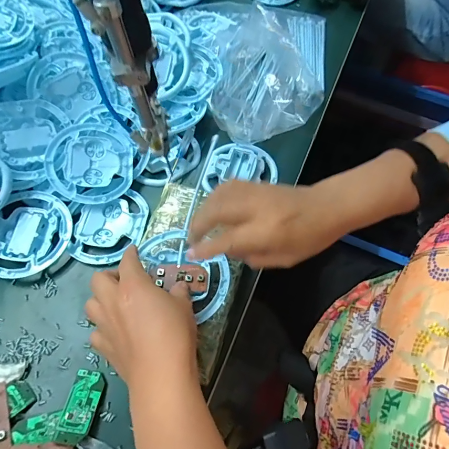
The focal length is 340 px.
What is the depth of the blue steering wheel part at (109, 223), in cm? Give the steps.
Edges: (74, 227), (146, 227)
Physical size ≈ 9.0 cm
Size in the image = 146 - 74 = 72 px
Distance from the camera = focal length · physical size / size in the image = 340 · 9.0 / 72 = 42.5 cm
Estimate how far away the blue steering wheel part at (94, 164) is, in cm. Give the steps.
Edges: (44, 164), (133, 164)
Physical size ≈ 11.3 cm
Size in the image = 133 - 44 = 89 px
Distance from the camera = focal length · physical size / size in the image = 340 · 11.3 / 89 = 43.2 cm
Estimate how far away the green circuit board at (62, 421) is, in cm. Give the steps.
Edges: (15, 443), (99, 371)
Physical size ≈ 10.5 cm
Size in the image = √((99 - 15)² + (443 - 371)²) = 111 px
Distance from the camera = focal length · physical size / size in the image = 340 · 10.5 / 111 = 32.2 cm
